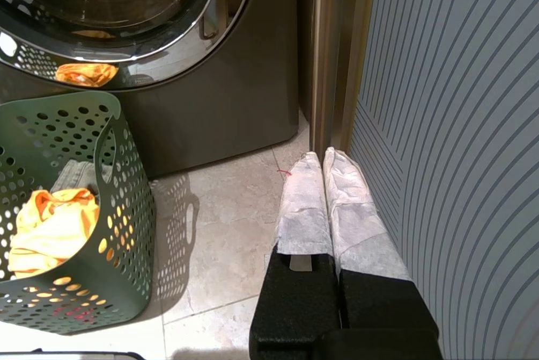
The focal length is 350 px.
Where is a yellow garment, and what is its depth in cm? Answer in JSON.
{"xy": [57, 219], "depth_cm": 62.1}
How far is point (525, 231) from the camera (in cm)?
22.1
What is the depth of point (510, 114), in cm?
21.0
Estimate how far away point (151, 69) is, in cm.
66.6
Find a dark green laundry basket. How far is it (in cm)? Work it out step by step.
Position in the image: (14, 148)
Opposite edges: (52, 96), (52, 331)
Size in pixels = 331 - 96 = 235 px
Real size ≈ 43.3 cm
Distance from the camera = focal length * real size / size in pixels = 350 * 43.3 / 235 = 64.5 cm
